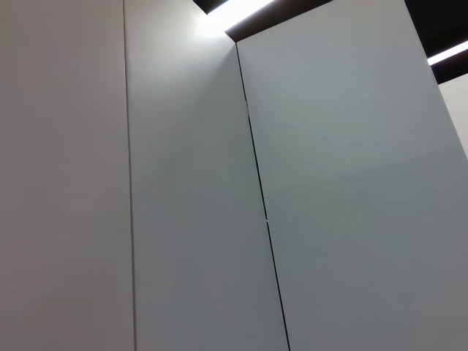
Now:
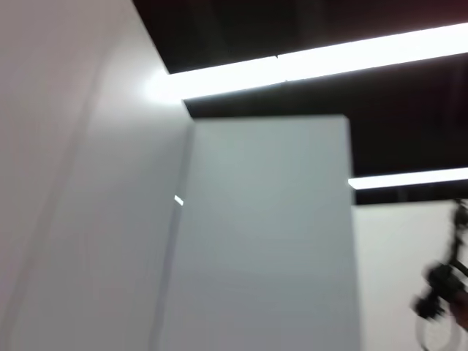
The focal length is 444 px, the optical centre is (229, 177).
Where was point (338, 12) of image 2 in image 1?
out of view
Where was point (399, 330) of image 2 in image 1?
out of view
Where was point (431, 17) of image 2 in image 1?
out of view
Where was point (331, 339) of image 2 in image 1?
[430, 203]
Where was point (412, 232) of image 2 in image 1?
out of view
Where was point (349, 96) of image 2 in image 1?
out of view
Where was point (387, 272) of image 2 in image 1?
out of view
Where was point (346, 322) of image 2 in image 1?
[442, 182]
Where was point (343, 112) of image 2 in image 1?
out of view
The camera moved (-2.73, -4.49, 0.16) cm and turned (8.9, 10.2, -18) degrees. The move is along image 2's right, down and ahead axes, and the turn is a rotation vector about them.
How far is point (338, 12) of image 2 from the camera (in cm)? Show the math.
Match in image 1: out of view, so can't triangulate
Depth by eye: about 257.9 cm
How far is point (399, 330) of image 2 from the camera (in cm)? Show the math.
Match in image 1: out of view, so can't triangulate
Depth by eye: about 170.0 cm
